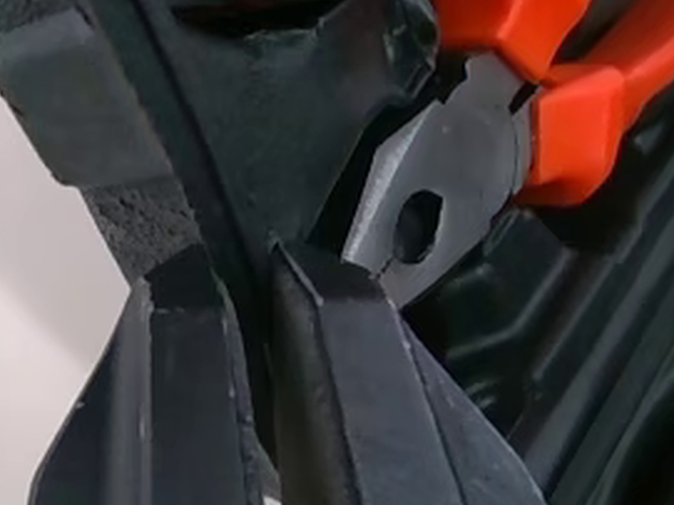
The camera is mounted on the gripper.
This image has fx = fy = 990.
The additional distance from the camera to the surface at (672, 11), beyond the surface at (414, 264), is 5 cm.
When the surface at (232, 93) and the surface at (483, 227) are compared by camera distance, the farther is the surface at (483, 227).
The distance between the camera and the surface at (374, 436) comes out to 7 cm.
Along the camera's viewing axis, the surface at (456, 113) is 13 cm out.
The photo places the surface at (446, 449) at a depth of 7 cm.
